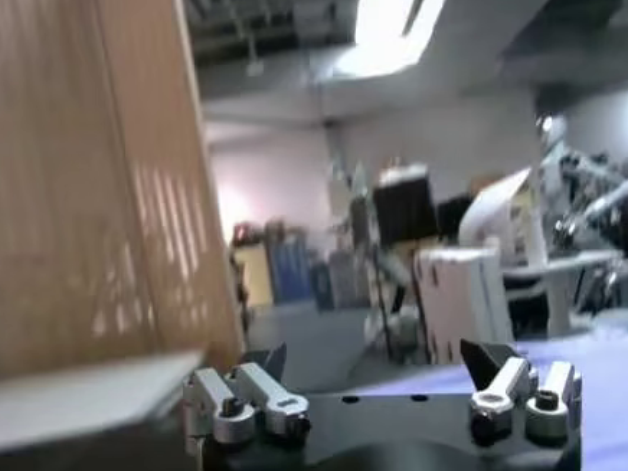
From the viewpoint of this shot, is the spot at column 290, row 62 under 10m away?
Yes.
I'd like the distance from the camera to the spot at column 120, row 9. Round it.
Approximately 1.5m.
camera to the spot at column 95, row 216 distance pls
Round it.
Approximately 1.5m.
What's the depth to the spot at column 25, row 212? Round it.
Approximately 1.5m.
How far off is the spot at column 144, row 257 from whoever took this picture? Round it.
Approximately 1.5m.
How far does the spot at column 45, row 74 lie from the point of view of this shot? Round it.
Approximately 1.5m.
